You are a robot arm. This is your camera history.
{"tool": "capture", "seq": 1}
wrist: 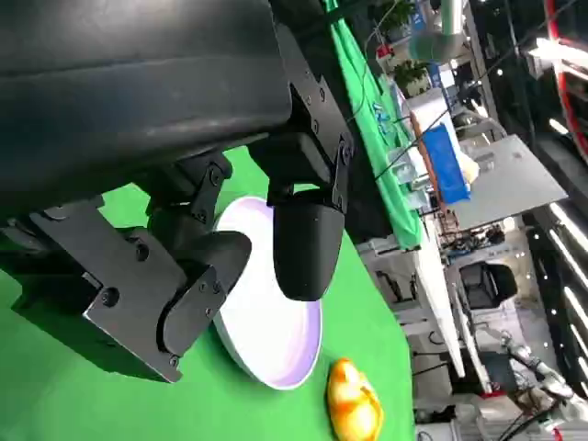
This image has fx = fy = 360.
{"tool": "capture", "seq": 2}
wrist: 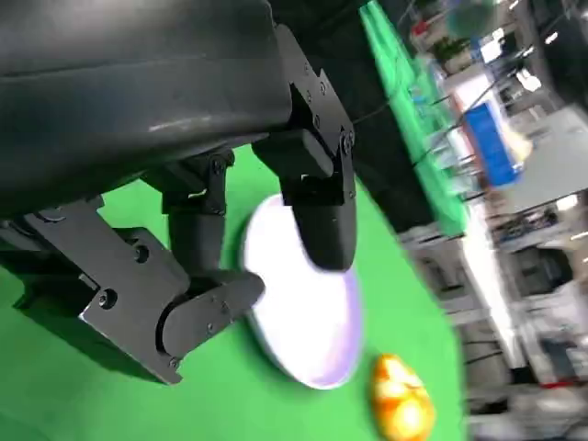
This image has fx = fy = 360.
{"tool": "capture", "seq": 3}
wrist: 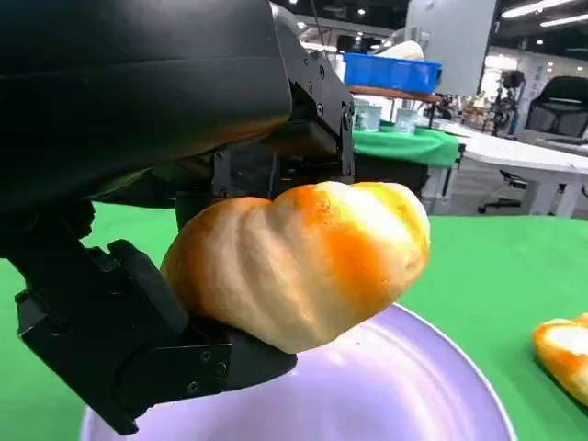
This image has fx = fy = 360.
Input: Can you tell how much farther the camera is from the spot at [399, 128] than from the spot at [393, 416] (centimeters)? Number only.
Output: 65.2
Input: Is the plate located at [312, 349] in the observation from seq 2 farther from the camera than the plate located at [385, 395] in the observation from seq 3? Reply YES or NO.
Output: YES
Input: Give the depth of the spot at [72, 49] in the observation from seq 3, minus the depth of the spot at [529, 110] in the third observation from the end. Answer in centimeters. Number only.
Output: -422.3
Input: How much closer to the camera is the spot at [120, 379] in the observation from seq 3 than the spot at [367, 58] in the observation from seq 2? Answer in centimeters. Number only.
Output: 73.8
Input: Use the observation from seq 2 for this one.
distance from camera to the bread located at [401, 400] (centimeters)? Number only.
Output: 41.1
